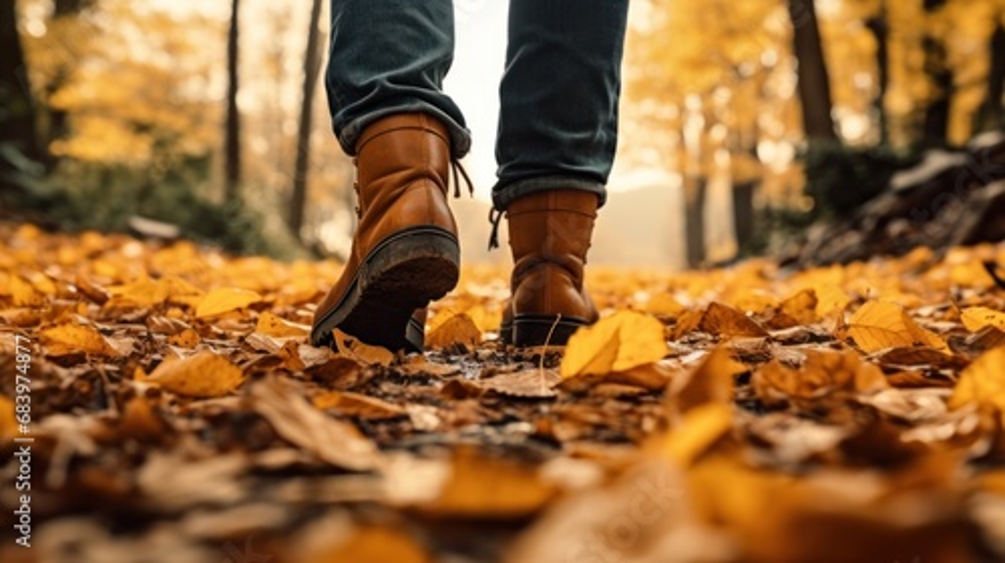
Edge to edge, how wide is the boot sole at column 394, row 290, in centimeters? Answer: 11.9 centimeters, roughly.
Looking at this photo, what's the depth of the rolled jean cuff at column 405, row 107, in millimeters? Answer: 1264 millimeters from the camera.
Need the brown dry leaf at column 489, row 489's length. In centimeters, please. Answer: I'd say 8.8 centimeters.
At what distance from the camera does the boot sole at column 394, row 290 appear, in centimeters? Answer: About 124.9 centimeters.
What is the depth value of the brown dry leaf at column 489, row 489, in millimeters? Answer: 728 millimeters from the camera.
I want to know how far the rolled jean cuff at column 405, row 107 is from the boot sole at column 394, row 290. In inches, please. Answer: ~8.0 inches
